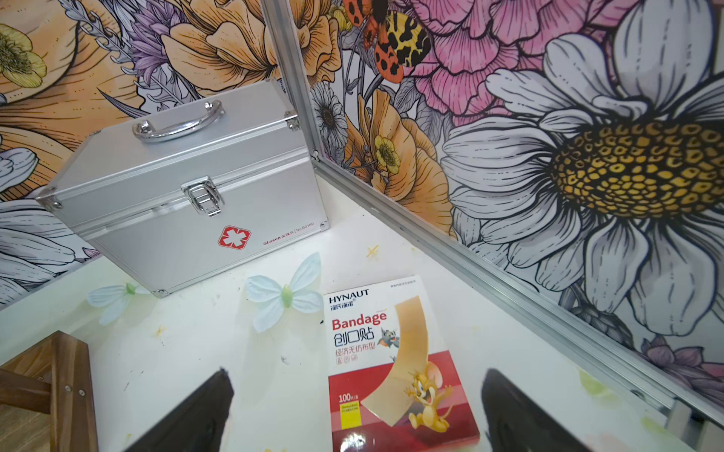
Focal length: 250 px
How far forward along the gripper's pointing direction does the bandage box at (x=392, y=372) sit relative to the gripper's fingertips? I need it in cm. Return JSON. -> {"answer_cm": 7.7}
Where does the bandage box at (x=392, y=372) sit laterally compared with the fingertips? I need it in cm. Return JSON. Use signs: + is left. -> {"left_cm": -2.9}
What's the planar correction from the current tool axis to the silver metal case at (x=187, y=187)? I need it in cm. Return JSON. Count left and up as positive. -> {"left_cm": 18.2, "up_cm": 1.0}
Tell me the distance from the viewpoint to the silver metal case at (x=187, y=187). I need it in cm. Return JSON. -> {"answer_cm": 27.1}
